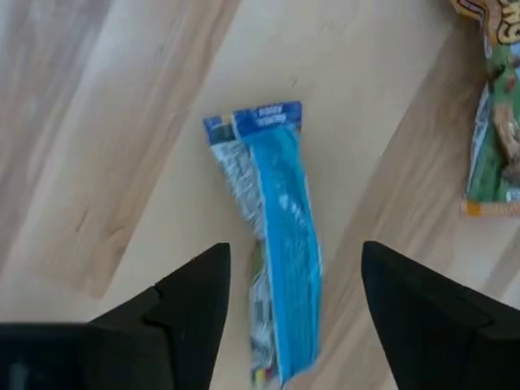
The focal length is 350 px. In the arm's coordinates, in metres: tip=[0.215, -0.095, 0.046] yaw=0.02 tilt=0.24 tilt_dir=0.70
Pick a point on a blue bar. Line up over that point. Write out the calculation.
Blue bar: pixel (275, 217)
Spot straight below the gripper: (278, 231)
Gap right in the picture ≈ -0.001 m
Gap up in the picture ≈ 0.006 m
Picture right, in the arm's axes = (cos(yaw), sin(yaw)) = (cos(0.02), sin(0.02)) = (1.000, 0.020)
Picture up, in the arm's axes = (-sin(yaw), cos(yaw)) = (-0.020, 1.000)
Move = gap right × picture right + gap up × picture up = -0.001 × (1.000, 0.020) + 0.006 × (-0.020, 1.000) = (-0.001, 0.006) m
New position = tip + move = (0.215, -0.095) + (-0.001, 0.006) = (0.214, -0.089) m
Length of the move = √((-0.001)² + 0.006²) = 0.006 m
Lined up before moving (within 0.02 m)? 0.006 < 0.02, so yes
